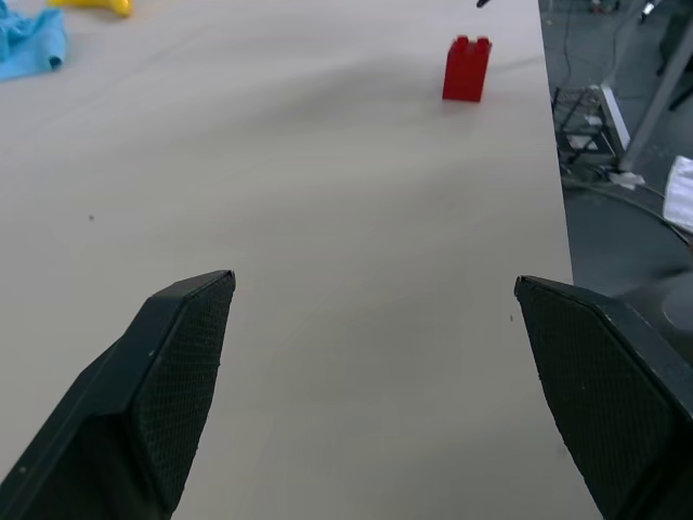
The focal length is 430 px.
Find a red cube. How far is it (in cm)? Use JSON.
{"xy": [467, 68], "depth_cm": 32.6}
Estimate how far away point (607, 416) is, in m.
0.068
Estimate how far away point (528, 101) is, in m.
0.343
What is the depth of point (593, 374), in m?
0.072
